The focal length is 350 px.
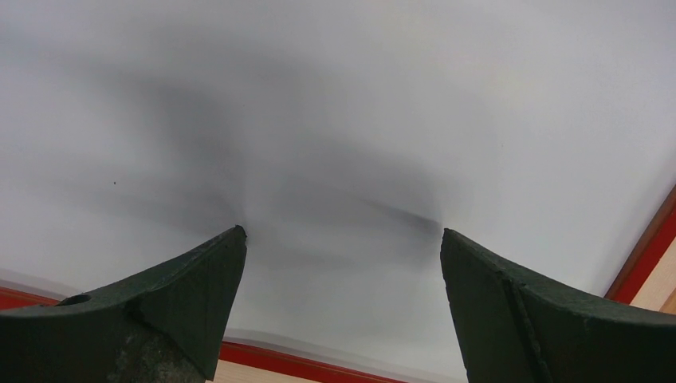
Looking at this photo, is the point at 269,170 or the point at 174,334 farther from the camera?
the point at 269,170

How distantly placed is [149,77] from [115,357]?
0.104 metres

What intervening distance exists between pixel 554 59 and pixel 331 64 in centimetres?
8.7

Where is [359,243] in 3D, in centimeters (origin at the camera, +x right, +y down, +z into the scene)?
(0.7, 2.2, 15.3)

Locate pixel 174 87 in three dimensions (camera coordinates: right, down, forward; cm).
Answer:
(-6.5, -4.1, 13.1)

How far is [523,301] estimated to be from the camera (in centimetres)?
8.1

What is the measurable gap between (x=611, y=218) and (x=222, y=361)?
0.610 feet

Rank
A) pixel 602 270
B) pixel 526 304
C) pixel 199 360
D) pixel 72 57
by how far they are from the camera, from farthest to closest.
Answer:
pixel 602 270
pixel 72 57
pixel 199 360
pixel 526 304

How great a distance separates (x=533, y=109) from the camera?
13.9cm

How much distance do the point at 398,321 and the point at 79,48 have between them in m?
0.173

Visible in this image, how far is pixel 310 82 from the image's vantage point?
13.3 cm

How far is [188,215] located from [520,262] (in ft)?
0.490

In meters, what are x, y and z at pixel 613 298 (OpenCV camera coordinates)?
(0.127, 0.048, 0.160)

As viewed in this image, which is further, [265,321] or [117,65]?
[265,321]

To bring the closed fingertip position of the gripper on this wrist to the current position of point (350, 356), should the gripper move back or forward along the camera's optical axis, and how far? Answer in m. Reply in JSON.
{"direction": "forward", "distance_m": 0.020}

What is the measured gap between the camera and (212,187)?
0.143m

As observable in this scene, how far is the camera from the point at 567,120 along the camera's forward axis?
14.0cm

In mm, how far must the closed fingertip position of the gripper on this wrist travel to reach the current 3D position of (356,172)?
28

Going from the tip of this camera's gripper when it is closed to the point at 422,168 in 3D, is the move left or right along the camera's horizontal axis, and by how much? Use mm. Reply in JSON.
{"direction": "right", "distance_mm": 34}

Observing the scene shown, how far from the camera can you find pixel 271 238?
0.494 ft

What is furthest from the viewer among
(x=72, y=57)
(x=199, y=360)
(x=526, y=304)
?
(x=72, y=57)

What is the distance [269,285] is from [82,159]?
92 millimetres

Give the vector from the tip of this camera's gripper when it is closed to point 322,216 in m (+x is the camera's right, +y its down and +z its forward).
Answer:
(-0.008, -0.008, -0.001)

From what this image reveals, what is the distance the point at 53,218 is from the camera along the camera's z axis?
0.144 m

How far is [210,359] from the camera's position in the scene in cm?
11.3

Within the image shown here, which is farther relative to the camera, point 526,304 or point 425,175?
point 425,175

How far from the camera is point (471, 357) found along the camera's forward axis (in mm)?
113
